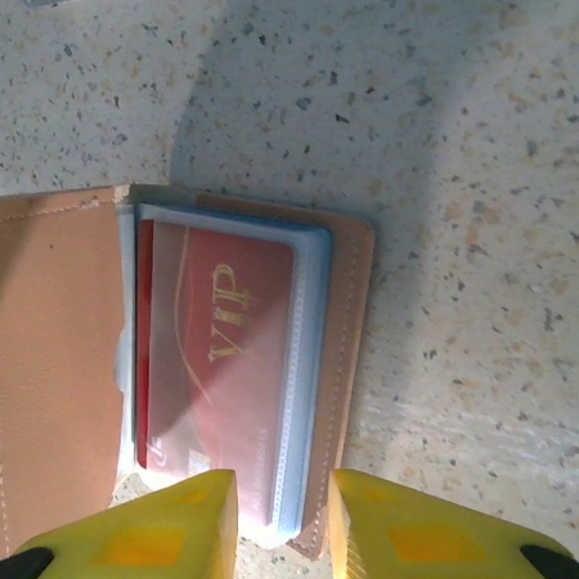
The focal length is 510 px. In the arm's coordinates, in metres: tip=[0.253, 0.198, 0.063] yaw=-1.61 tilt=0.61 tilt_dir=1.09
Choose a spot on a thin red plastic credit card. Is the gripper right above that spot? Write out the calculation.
Thin red plastic credit card: pixel (216, 341)
Where the gripper would land: (386, 398)
Offset right in the image ≈ -0.044 m
Offset up in the image ≈ 0.014 m
Image right, in the arm's axes = (cos(yaw), sin(yaw)) = (cos(-1.61), sin(-1.61)) = (-0.039, -0.999)
Image up, in the arm's axes = (-sin(yaw), cos(yaw)) = (0.999, -0.039)
Move = offset right · image right + offset up · image up = -0.044 · (-0.039, -0.999) + 0.014 · (0.999, -0.039) = (0.016, 0.043) m
Target = tip + move = (0.253, 0.198) + (0.016, 0.043) = (0.269, 0.241) m
Length of the move = √(0.016² + 0.043²) = 0.046 m
Lined up (within 0.02 m)? 0.046 ≥ 0.02, so no
